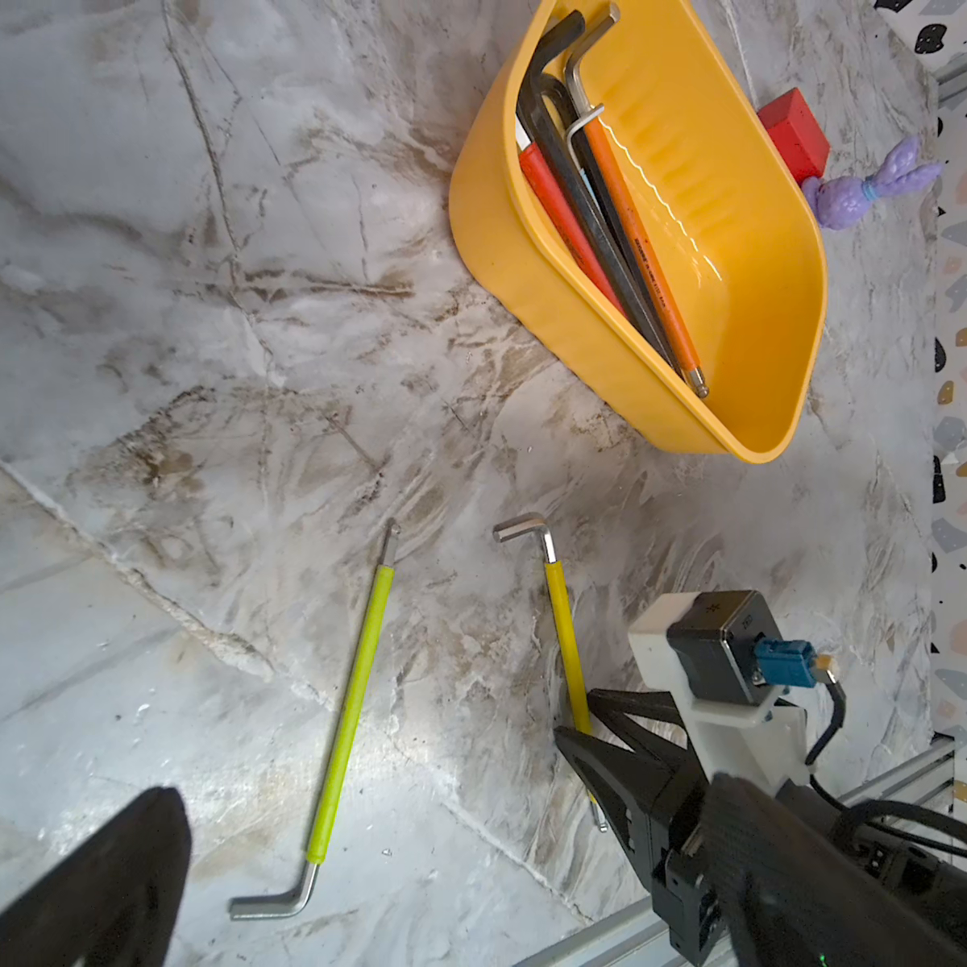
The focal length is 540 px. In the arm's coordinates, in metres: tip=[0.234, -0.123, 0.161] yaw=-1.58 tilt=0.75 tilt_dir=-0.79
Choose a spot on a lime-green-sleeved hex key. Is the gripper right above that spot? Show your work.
Lime-green-sleeved hex key: pixel (249, 908)
Where the gripper would land: (246, 648)
Error right in the picture ~ 0.003 m
Error up in the picture ~ -0.100 m
Picture right, in the arm's axes = (cos(yaw), sin(yaw)) = (cos(-1.58), sin(-1.58)) = (-0.009, -1.000)
Picture up, in the arm's axes = (-sin(yaw), cos(yaw)) = (1.000, -0.009)
Move = error right * picture right + error up * picture up = 0.003 * (-0.009, -1.000) + (-0.100) * (1.000, -0.009) = (-0.100, -0.002) m
Goal = tip + move = (0.234, -0.123) + (-0.100, -0.002) = (0.134, -0.125) m
Distance to move = sqrt((-0.100)**2 + (-0.002)**2) = 0.100 m
Lined up (within 0.02 m)? 0.100 >= 0.02, so no
